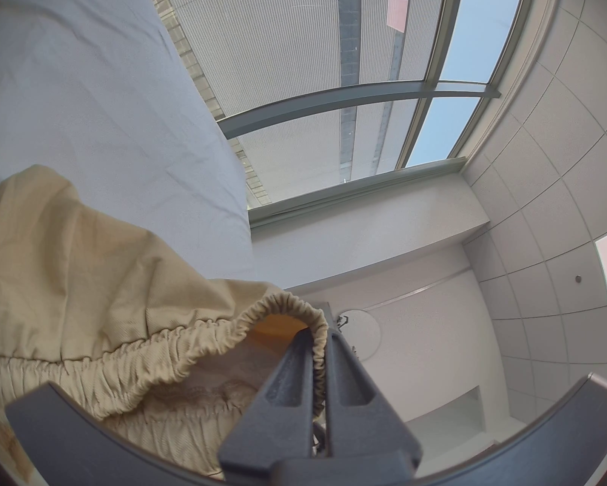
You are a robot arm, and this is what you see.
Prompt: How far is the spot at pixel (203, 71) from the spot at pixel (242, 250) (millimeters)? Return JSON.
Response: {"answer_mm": 1087}

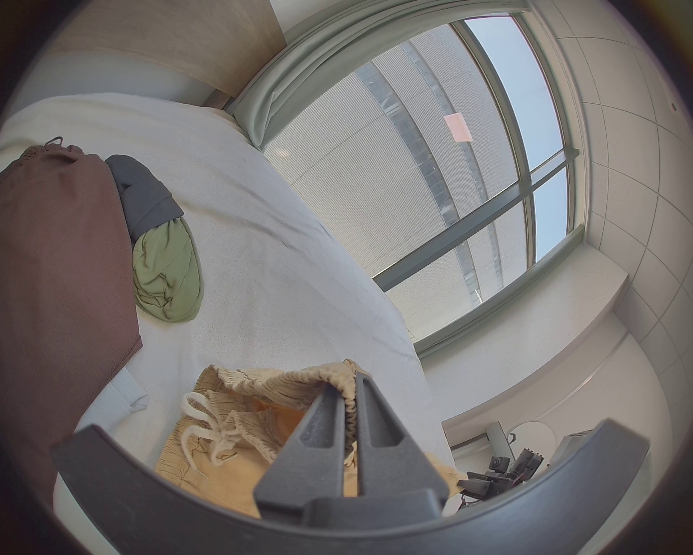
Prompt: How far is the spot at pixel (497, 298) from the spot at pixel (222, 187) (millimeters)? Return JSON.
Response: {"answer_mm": 2286}

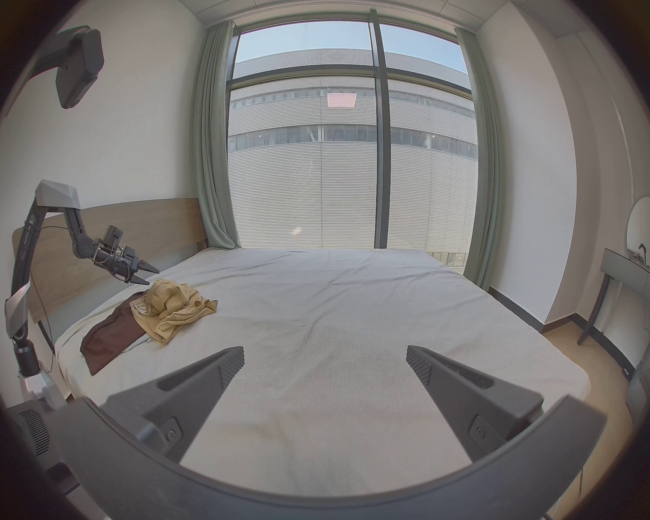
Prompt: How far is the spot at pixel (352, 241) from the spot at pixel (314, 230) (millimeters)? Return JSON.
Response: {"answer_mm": 362}

